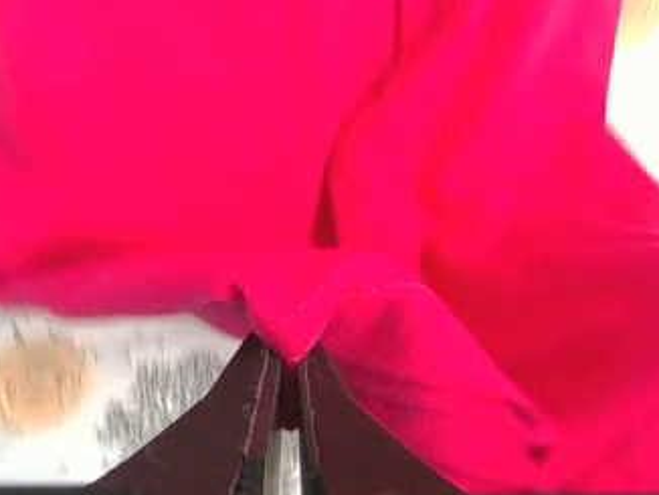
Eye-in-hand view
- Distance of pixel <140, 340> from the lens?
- The depth is 22.8 cm.
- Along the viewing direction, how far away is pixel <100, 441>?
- Around 22.8 cm.
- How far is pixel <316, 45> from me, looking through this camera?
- It's 23.6 cm away.
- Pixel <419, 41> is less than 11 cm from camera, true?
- no
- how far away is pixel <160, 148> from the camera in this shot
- Roughly 21.8 cm.
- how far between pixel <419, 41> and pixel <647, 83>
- ~11.5 cm
